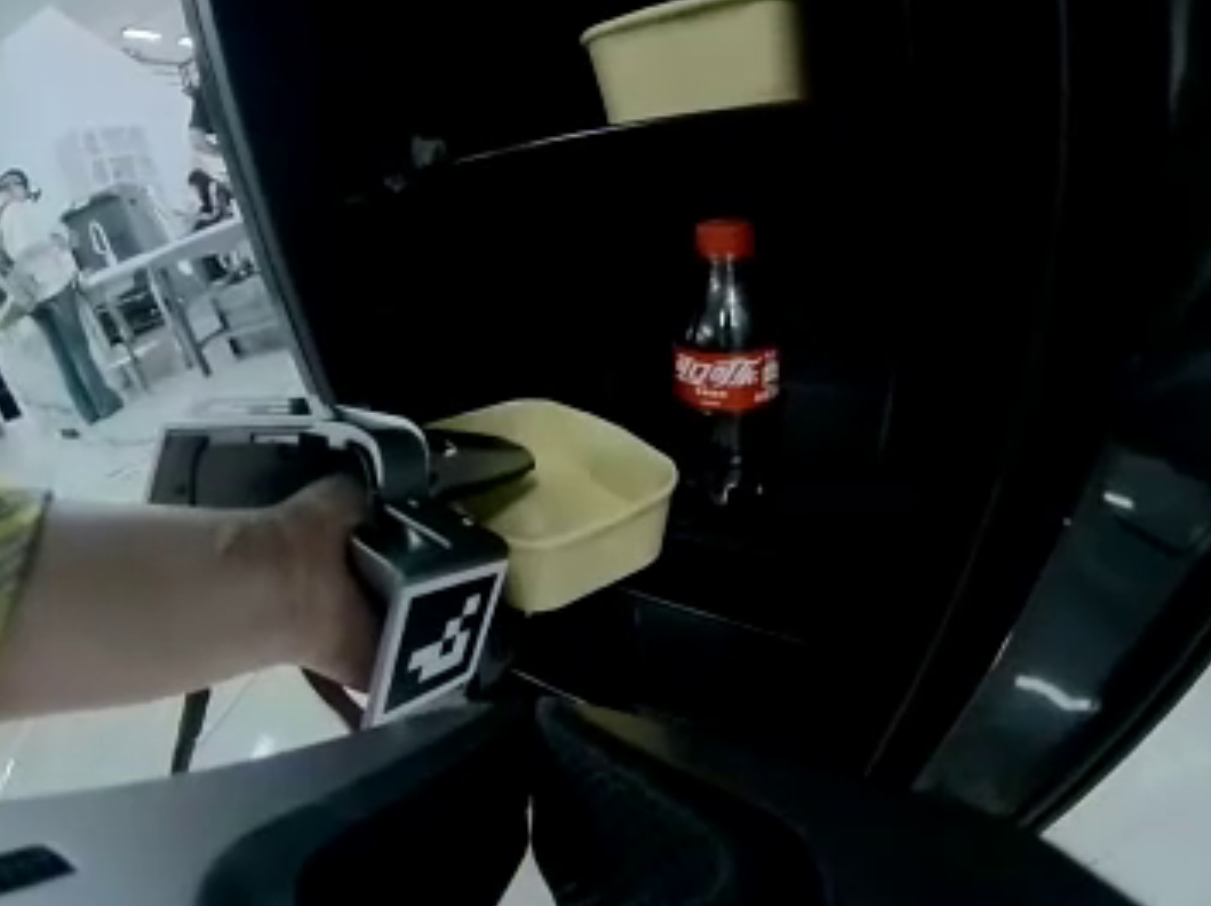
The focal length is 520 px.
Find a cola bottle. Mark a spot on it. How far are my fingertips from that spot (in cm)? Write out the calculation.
Where the fingertips would meet: pixel (501, 705), depth ≈ 10.7 cm
Cola bottle: pixel (722, 368), depth ≈ 24.0 cm
Forward = object depth - fingertip depth = 24.0 - 10.7 = 13.3 cm
Right of the fingertips ≈ 9.8 cm
Down from the fingertips ≈ -9.8 cm
Total distance = √(forward² + right² + down²) = √(13.3² + 9.8² + (-9.8)²) = 19.2 cm
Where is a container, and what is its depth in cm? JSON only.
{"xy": [708, 53], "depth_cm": 16.1}
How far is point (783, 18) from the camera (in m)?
0.14
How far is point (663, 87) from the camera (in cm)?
17.7
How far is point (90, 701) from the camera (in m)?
0.12
